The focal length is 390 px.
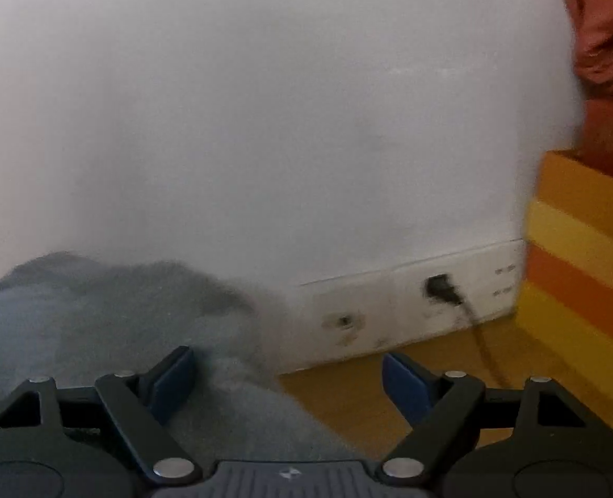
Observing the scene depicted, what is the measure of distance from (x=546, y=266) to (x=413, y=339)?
167mm

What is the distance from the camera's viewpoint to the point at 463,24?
302mm

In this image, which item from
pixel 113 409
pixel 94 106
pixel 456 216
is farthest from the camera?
pixel 456 216

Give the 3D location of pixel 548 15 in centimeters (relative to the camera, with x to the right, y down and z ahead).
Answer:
(25.7, -24.9, 30.9)

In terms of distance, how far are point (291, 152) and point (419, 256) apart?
0.529ft

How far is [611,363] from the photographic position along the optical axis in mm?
290

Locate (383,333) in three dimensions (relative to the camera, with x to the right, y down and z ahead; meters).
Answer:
(0.080, 0.088, 0.403)

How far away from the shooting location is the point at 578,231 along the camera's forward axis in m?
0.323

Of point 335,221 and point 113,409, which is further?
point 335,221

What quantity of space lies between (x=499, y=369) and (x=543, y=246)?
13.7 centimetres

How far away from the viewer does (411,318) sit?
1.319ft

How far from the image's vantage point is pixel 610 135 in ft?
0.960

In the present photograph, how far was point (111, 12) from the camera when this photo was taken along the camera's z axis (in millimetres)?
241

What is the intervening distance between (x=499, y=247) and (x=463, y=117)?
146mm

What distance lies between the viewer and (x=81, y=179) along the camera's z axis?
0.286 meters

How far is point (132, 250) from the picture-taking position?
32.0 centimetres

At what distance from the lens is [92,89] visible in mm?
261

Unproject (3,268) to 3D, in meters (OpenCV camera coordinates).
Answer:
(-0.279, 0.014, 0.290)

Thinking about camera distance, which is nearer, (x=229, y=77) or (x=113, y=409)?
(x=113, y=409)

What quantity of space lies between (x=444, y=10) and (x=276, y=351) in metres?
0.364

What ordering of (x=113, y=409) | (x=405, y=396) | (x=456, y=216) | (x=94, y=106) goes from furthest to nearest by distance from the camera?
(x=456, y=216), (x=94, y=106), (x=405, y=396), (x=113, y=409)

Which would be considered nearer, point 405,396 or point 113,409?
point 113,409

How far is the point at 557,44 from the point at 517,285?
279 mm
